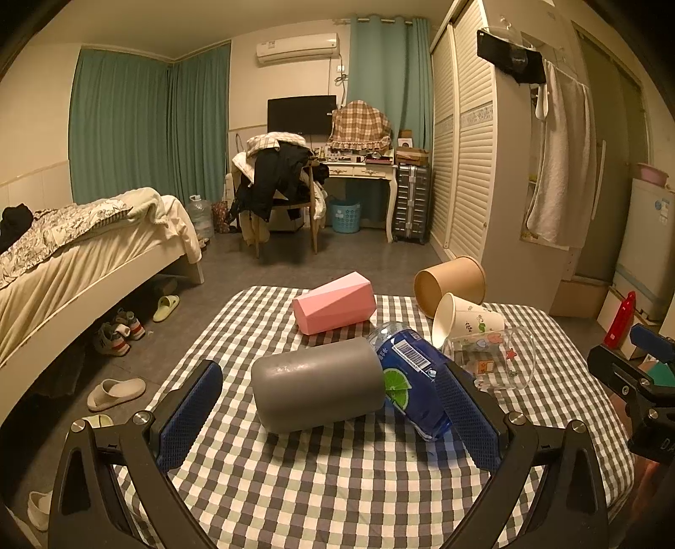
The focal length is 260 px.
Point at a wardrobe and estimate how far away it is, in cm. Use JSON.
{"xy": [464, 148], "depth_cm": 141.2}
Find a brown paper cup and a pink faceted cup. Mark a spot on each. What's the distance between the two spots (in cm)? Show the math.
Brown paper cup: pixel (449, 285), depth ≈ 33.0 cm
Pink faceted cup: pixel (333, 307), depth ≈ 31.6 cm
Offset across the image ≈ 16.1 cm
Depth offset = 33.0 - 31.6 = 1.4 cm
Straight-line distance = sqrt(offset across the image^2 + depth offset^2) = sqrt(16.1^2 + 1.4^2) = 16.2 cm
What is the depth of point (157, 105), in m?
2.049
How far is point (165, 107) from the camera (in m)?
2.208
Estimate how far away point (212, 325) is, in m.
0.343
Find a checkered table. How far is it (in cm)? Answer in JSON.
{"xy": [338, 485], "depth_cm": 15.9}
